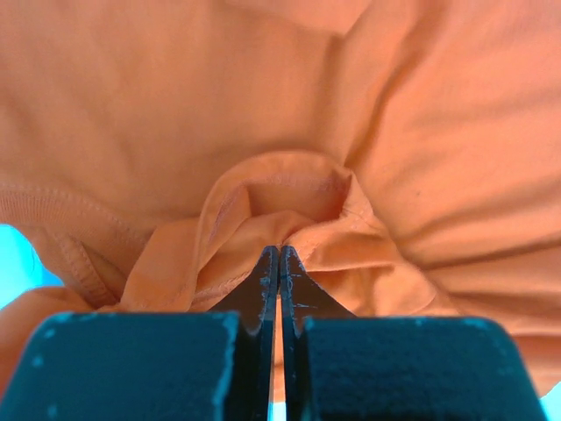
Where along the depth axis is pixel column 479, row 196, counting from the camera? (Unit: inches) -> about 6.7 in
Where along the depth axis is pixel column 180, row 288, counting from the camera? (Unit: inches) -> about 5.8 in
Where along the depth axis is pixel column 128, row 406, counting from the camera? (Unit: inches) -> about 1.2 in
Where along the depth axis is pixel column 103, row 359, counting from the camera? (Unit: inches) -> about 1.3 in
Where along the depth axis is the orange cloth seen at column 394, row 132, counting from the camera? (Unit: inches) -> about 6.1 in
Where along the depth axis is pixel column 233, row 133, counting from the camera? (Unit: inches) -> about 6.1 in
